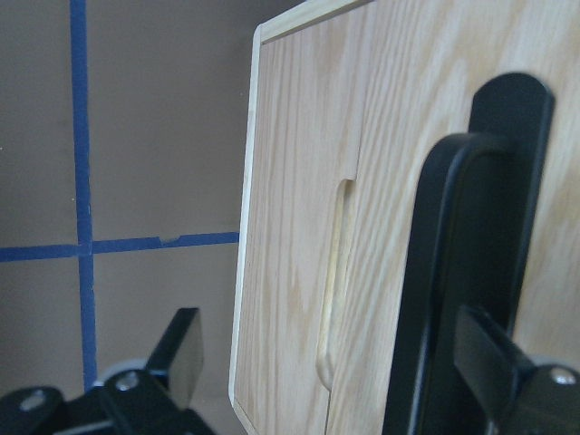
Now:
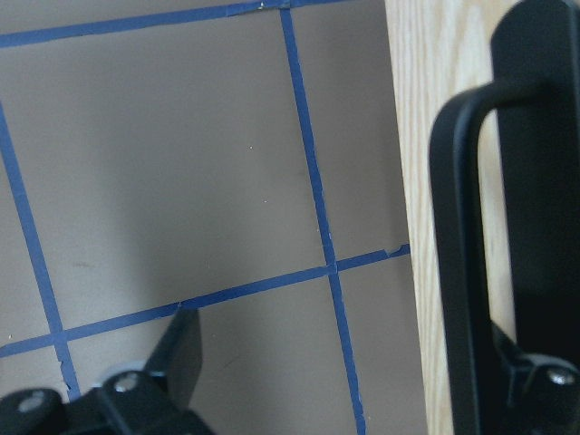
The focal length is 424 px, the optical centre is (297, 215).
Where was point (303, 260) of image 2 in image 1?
[45, 233]
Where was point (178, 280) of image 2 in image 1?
out of view
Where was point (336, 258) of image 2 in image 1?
[93, 238]
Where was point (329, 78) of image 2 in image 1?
[123, 16]
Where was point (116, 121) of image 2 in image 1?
out of view
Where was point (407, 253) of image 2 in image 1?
[189, 245]
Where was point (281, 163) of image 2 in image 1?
[34, 104]
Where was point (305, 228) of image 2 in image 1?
[56, 194]
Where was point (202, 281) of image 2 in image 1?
out of view
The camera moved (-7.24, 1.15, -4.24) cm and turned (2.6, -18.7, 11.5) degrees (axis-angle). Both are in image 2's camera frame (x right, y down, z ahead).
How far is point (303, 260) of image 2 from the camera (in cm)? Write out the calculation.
In image 1: (45, 233)
Lens distortion: small
With the camera's turn undone = (45, 233) rotated by (-2.6, 18.7, -11.5) degrees = (214, 280)
Parallax in x = 214 − 303 = -89 px
Pixels from centre = 214 − 297 = -83 px
Depth = (focal length × move right − pixels from centre × move ahead) / parallax = (424 × (-7.24) − (-83) × (-4.24)) / (-89) = (-3069.76 − 351.92) / (-89) = -3421.68 / (-89) = 38.4 cm
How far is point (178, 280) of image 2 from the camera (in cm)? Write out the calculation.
In image 1: out of view, so can't triangulate
Depth by eye ≈ 36.4 cm
